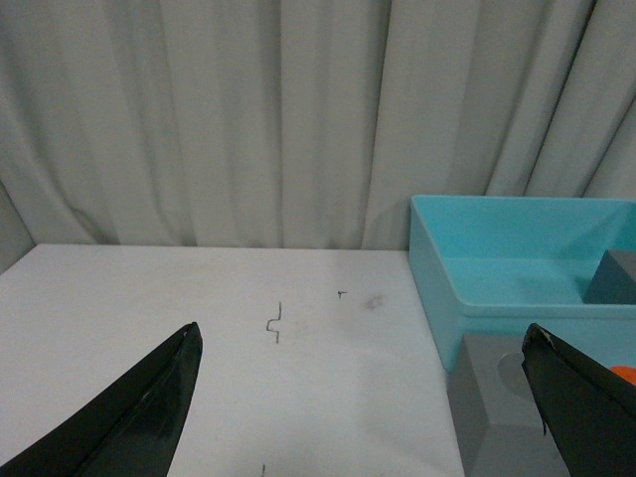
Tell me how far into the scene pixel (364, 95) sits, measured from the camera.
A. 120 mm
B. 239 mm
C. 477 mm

C.

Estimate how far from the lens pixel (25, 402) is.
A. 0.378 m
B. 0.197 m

A.

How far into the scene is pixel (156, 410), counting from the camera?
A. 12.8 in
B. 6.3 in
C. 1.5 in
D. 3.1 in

D.

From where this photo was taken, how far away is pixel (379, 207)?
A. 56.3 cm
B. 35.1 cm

A.

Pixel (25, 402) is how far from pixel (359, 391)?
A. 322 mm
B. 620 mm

A.

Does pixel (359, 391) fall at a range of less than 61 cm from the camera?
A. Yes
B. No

A.

